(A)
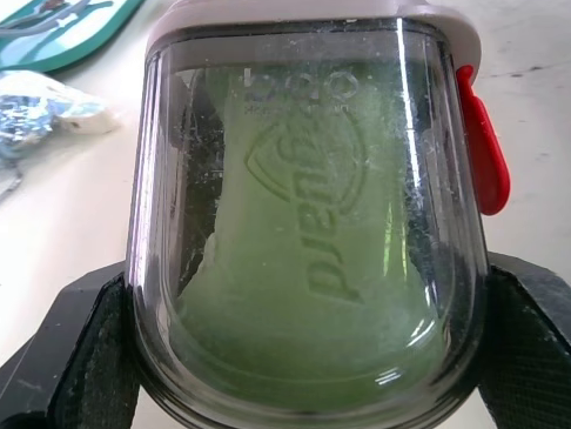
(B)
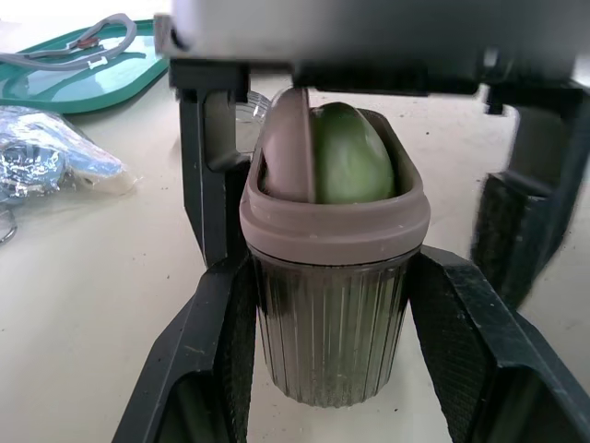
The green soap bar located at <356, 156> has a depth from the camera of 7.3 cm.
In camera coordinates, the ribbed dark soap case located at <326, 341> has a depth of 8.5 cm.
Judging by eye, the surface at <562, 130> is 8.1 cm from the camera.
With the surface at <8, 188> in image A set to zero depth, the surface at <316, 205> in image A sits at -20.2 cm.
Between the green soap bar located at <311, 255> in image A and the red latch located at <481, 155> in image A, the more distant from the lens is the red latch.
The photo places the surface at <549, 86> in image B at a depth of 7.6 cm.
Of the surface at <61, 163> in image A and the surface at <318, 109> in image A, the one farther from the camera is the surface at <61, 163> in image A.
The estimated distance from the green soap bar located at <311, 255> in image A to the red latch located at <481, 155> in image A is 4.6 cm.
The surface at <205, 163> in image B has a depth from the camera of 9.0 cm.
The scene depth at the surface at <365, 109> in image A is 8.4 cm.
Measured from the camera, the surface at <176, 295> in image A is 7.7 cm away.
